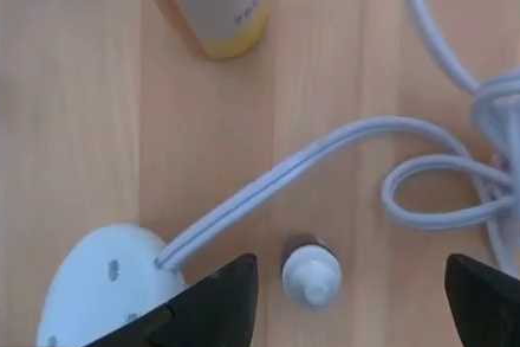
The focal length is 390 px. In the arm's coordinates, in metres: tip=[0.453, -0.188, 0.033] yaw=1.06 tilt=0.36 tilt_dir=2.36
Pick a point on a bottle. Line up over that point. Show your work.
Bottle: at (311, 274)
Where the gripper would land: (346, 279)
Gap right in the picture ≈ -0.011 m
Gap up in the picture ≈ 0.002 m
Picture right, in the arm's axes = (cos(yaw), sin(yaw)) = (cos(1.06), sin(1.06)) = (0.489, 0.872)
Picture up, in the arm's axes = (-sin(yaw), cos(yaw)) = (-0.872, 0.489)
Move = gap right × picture right + gap up × picture up = -0.011 × (0.489, 0.872) + 0.002 × (-0.872, 0.489) = (-0.007, -0.009) m
Target = tip + move = (0.453, -0.188) + (-0.007, -0.009) = (0.446, -0.197) m
Length of the move = √((-0.007)² + (-0.009)²) = 0.011 m
Lined up before the move (within 0.02 m)? 0.011 < 0.02, so yes
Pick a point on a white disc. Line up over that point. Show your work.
White disc: at (97, 284)
Where the gripper would land: (346, 279)
Gap right in the picture ≈ -0.075 m
Gap up in the picture ≈ -0.004 m
Picture right, in the arm's axes = (cos(yaw), sin(yaw)) = (cos(1.06), sin(1.06)) = (0.489, 0.872)
Picture up, in the arm's axes = (-sin(yaw), cos(yaw)) = (-0.872, 0.489)
Move = gap right × picture right + gap up × picture up = -0.075 × (0.489, 0.872) + (-0.004) × (-0.872, 0.489) = (-0.033, -0.067) m
Target = tip + move = (0.453, -0.188) + (-0.033, -0.067) = (0.420, -0.255) m
Length of the move = √((-0.033)² + (-0.067)²) = 0.075 m
Lined up before the move (within 0.02 m)? 0.075 ≥ 0.02, so no
